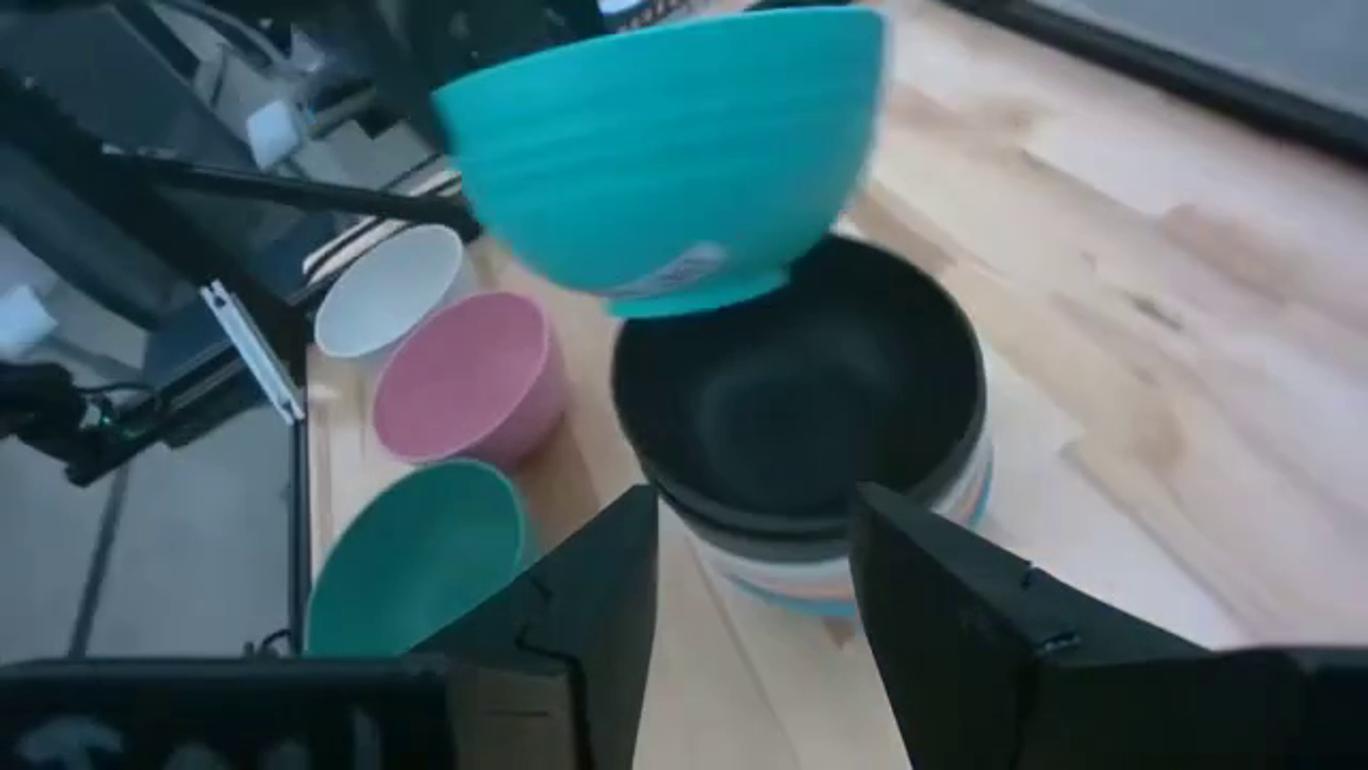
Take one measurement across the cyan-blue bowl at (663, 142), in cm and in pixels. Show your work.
Real size ≈ 11.7 cm
Edge pixels: (474, 207), (873, 133)
Size in pixels = sqrt((873 - 474)^2 + (207 - 133)^2) = 406 px
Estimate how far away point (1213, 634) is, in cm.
30.2
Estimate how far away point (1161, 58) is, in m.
0.49
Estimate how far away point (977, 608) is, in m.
0.07
